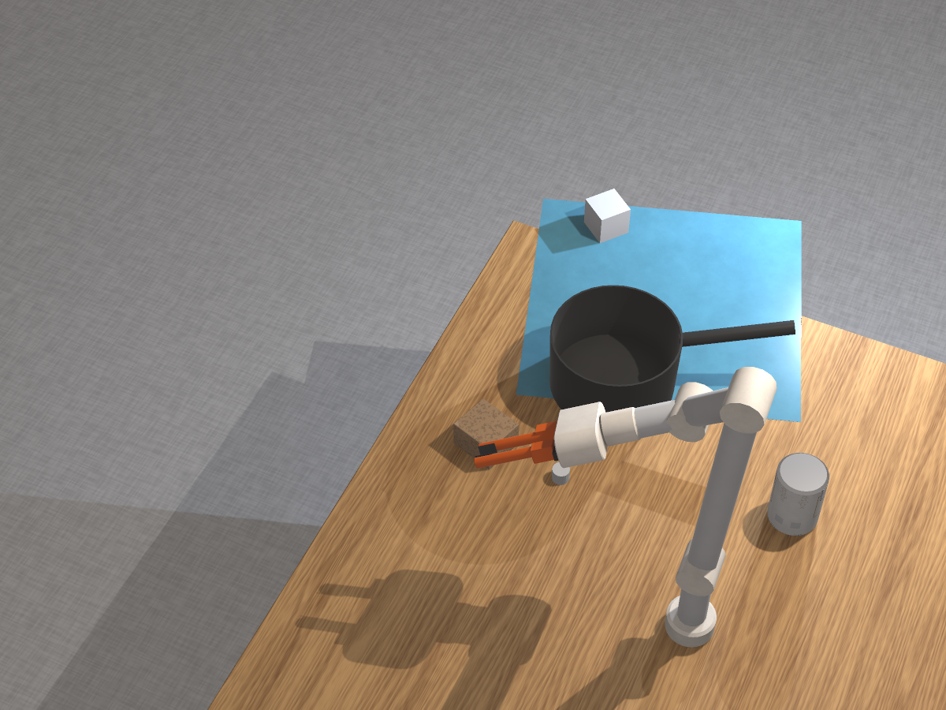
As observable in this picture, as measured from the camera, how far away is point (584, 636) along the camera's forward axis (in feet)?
7.657

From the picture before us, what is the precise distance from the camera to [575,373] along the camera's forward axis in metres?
2.484

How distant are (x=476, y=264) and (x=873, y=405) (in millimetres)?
1401

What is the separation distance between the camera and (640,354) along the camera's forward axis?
2.651 metres

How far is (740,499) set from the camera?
8.134ft

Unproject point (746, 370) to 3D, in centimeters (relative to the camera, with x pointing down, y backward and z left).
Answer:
(1.8, -193.5, -31.5)

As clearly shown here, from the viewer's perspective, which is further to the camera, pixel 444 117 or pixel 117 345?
pixel 444 117

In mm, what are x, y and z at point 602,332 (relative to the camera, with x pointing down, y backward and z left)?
(-36, -2673, -206)

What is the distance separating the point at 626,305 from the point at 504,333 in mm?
204

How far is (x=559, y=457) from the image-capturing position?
7.054ft

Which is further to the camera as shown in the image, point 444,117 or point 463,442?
point 444,117

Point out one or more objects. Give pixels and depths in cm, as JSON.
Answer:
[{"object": "can", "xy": [798, 494], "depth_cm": 235.6}, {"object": "cube", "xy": [607, 215], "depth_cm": 277.4}]

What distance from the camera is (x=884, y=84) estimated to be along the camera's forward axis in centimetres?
420.4

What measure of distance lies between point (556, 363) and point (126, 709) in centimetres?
116.0

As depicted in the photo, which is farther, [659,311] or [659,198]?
[659,198]

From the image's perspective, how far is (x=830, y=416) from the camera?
257.7cm

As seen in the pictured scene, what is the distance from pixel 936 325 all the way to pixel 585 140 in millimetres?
952

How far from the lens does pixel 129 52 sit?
4.292m
